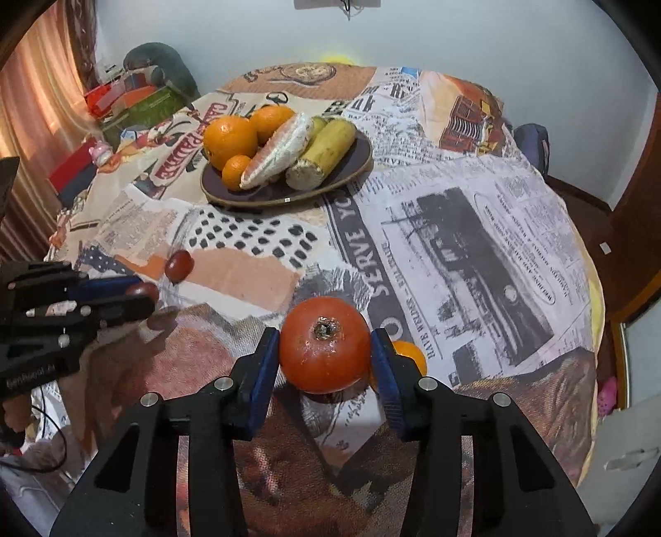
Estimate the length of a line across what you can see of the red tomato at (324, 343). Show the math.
Actual size ≈ 4.6 cm
Edge pixels: (324, 296), (324, 393)
Size in pixels = 393 - 296 = 97 px
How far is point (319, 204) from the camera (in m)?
0.224
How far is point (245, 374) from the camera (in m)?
0.083
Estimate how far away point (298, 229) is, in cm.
20.7
